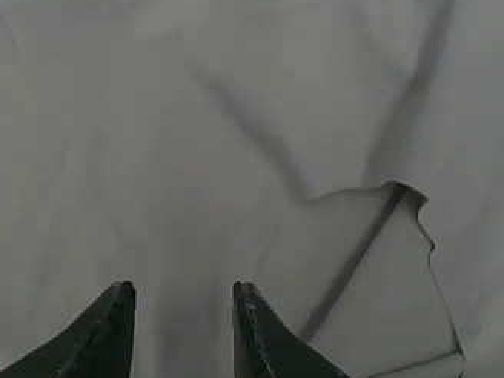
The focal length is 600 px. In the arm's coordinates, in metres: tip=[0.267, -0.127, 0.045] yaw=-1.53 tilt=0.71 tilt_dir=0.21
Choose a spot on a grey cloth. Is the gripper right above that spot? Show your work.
Grey cloth: at (248, 34)
Spot straight below the gripper: (209, 254)
Offset right in the picture: about 0.012 m
Offset up in the picture: about 0.066 m
Picture right, in the arm's axes = (cos(yaw), sin(yaw)) = (cos(-1.53), sin(-1.53)) = (0.041, -0.999)
Picture up, in the arm's axes = (-sin(yaw), cos(yaw)) = (0.999, 0.041)
Move = offset right * picture right + offset up * picture up = 0.012 * (0.041, -0.999) + 0.066 * (0.999, 0.041) = (0.066, -0.009) m
Goal = tip + move = (0.267, -0.127) + (0.066, -0.009) = (0.333, -0.136) m
Distance to move = sqrt(0.066^2 + (-0.009)^2) = 0.067 m
Lined up (within 0.02 m)? 0.067 >= 0.02, so no
